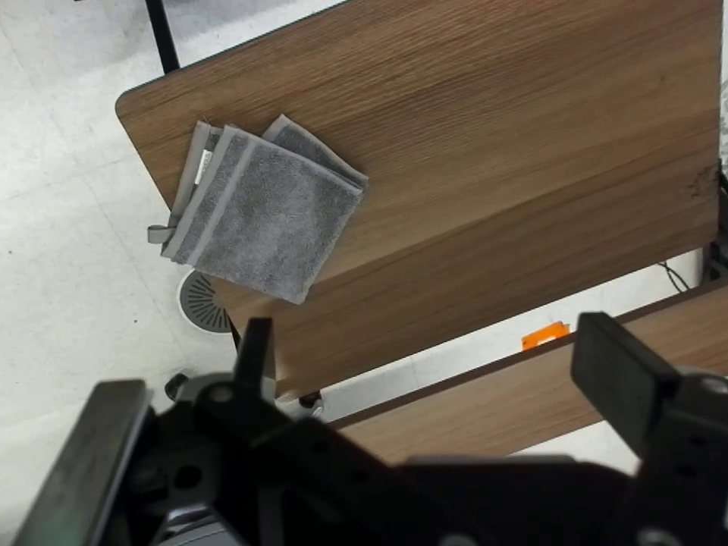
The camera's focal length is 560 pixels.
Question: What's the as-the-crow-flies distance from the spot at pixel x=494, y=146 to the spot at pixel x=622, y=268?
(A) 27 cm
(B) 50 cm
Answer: A

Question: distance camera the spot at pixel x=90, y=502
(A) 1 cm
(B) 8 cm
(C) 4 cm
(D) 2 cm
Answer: B

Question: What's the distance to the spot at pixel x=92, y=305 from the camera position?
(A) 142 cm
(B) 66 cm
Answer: A

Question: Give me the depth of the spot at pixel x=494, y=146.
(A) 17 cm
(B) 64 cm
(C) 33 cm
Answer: B

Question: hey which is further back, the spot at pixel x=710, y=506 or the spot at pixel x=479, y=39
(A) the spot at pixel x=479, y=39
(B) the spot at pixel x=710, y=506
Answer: A

